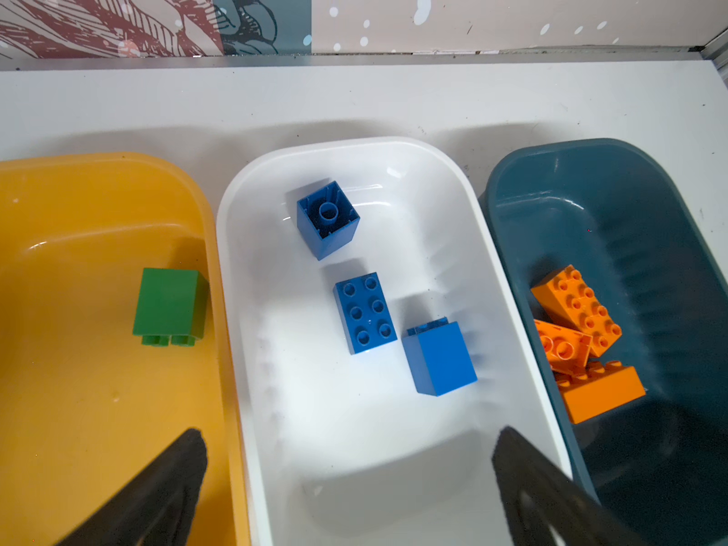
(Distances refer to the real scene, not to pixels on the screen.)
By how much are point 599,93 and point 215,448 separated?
1.625 feet

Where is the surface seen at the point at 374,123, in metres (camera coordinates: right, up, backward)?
(0.009, 0.131, -0.286)

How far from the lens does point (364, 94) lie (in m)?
0.293

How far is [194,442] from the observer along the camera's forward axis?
0.286 ft

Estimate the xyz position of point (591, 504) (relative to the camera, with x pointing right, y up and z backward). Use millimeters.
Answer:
(48, -46, -69)

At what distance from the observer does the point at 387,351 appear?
0.232 metres

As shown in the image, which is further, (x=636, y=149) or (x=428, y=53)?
(x=428, y=53)

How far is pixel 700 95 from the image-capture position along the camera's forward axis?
15.41 inches

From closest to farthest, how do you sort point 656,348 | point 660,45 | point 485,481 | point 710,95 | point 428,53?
point 485,481, point 656,348, point 428,53, point 710,95, point 660,45

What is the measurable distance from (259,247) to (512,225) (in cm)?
21.8

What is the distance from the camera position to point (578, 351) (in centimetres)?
24.8

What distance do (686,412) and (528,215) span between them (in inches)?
7.34

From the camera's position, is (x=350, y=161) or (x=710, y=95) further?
(x=710, y=95)

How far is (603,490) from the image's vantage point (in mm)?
235

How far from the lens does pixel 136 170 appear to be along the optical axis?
0.171 meters

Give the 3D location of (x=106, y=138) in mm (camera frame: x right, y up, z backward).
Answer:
(-206, 100, -231)

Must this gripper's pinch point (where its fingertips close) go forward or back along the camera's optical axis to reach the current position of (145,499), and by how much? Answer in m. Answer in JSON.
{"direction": "back", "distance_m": 0.028}

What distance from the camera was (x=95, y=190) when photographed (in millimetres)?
178

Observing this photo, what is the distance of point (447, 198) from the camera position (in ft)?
0.729

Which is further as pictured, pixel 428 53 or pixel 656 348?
pixel 428 53

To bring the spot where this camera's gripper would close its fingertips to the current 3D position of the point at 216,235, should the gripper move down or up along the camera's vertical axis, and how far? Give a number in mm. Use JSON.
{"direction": "up", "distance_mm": 68}

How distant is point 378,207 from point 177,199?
0.481 ft

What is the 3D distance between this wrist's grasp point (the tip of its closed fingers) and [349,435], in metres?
0.130

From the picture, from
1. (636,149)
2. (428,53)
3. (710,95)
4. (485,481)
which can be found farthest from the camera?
(710,95)

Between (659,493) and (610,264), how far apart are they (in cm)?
16.3

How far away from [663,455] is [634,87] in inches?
14.40

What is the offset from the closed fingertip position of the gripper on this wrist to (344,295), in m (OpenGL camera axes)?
(-0.008, 0.035, -0.118)
